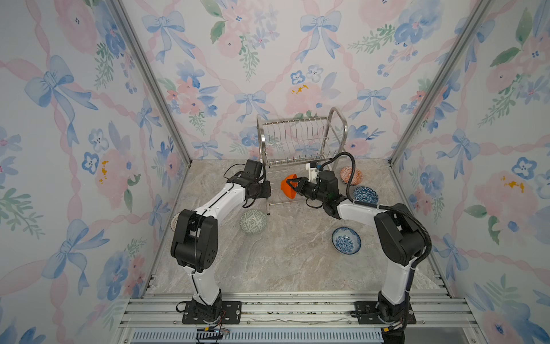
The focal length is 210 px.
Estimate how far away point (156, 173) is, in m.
0.963
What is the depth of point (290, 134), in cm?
114.4
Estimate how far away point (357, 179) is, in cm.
111.7
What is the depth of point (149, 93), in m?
0.904
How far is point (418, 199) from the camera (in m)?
1.044
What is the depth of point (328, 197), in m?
0.760
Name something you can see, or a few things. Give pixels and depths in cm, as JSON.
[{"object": "blue floral ceramic bowl", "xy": [345, 240], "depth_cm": 91.5}, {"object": "aluminium mounting rail frame", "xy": [264, 322], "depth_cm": 74.3}]
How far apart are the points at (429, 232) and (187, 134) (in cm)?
127.3
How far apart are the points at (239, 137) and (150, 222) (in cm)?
58.0
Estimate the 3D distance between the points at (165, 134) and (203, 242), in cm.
78.7
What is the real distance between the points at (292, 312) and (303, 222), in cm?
36.2
